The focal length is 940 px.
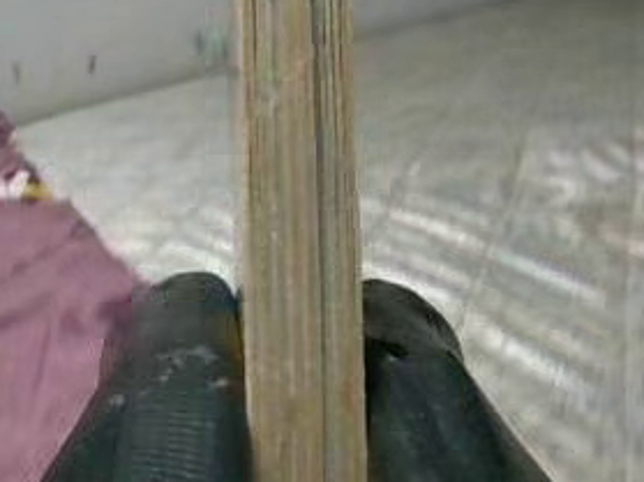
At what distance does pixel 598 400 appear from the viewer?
481mm

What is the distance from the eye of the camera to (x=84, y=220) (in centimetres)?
82.0

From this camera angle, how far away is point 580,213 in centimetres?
71.3

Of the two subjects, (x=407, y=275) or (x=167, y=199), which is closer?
(x=407, y=275)

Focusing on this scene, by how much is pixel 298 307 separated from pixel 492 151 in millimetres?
840

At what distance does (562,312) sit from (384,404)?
1.722 feet

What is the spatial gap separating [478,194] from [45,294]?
0.35 m

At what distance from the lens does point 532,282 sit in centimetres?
61.6

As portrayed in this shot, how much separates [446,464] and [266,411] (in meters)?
0.01

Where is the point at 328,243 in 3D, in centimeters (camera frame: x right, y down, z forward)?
(0.0, 0.0, 6.7)

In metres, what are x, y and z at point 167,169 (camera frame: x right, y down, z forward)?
(-0.167, -0.077, 0.999)

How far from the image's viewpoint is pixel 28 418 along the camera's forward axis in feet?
1.62

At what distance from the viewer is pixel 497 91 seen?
1095 millimetres

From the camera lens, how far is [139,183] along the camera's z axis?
956mm

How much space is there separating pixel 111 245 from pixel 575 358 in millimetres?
421

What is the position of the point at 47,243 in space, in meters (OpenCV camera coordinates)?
(-0.231, 0.002, 0.766)

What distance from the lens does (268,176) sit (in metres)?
0.07

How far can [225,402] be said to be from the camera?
6.6 centimetres

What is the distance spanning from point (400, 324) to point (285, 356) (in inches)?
0.61
